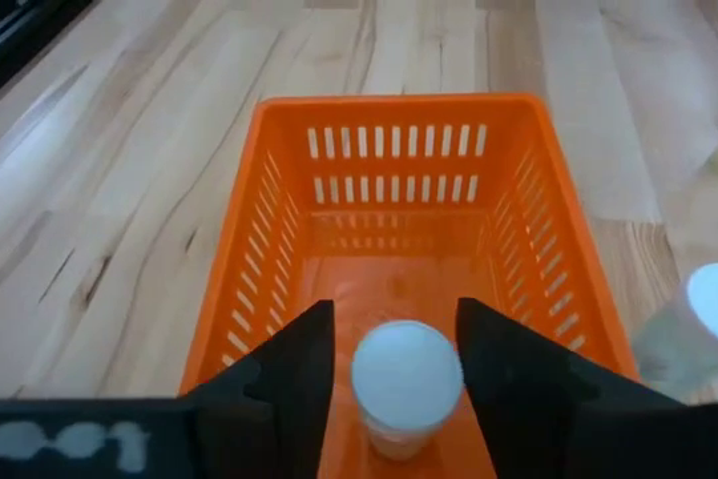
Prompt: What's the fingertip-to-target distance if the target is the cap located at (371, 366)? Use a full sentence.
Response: The distance from the fingertips to the cap located at (371, 366) is 2.7 cm.

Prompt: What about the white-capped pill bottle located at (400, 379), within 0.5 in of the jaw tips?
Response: no

